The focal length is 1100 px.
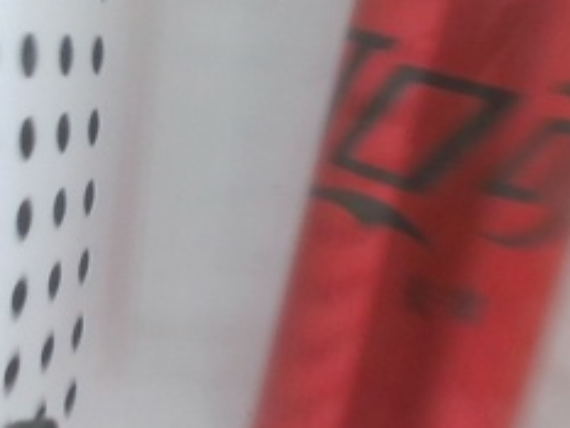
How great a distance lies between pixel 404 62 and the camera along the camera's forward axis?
0.21 m

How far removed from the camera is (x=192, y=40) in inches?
10.24

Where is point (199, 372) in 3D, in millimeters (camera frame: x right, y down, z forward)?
(-20, 38, 271)

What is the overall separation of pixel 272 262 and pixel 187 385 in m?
0.04

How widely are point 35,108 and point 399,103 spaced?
2.65 inches

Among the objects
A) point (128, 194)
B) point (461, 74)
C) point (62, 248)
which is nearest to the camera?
point (461, 74)

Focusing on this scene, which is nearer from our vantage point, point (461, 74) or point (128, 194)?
point (461, 74)

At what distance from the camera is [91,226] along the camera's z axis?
24.3 cm

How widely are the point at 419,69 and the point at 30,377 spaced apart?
3.84 inches

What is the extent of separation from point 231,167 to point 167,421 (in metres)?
0.06

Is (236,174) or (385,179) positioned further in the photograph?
(236,174)

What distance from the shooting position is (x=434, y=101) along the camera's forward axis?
0.21m

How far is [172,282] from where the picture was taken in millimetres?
269

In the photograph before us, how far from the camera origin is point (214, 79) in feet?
0.85

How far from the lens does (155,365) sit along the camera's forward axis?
272 millimetres

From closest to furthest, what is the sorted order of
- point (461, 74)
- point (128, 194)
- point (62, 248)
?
point (461, 74)
point (62, 248)
point (128, 194)

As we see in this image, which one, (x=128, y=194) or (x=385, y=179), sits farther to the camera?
(x=128, y=194)

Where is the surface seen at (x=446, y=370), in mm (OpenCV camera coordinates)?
(31, 30, 213)

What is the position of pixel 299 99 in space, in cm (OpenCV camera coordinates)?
(0.3, -2.7, 25.7)

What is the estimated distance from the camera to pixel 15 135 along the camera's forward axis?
20.5cm

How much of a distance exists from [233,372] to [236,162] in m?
0.05

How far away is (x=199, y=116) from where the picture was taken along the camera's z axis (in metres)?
0.26

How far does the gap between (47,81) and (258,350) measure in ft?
0.29
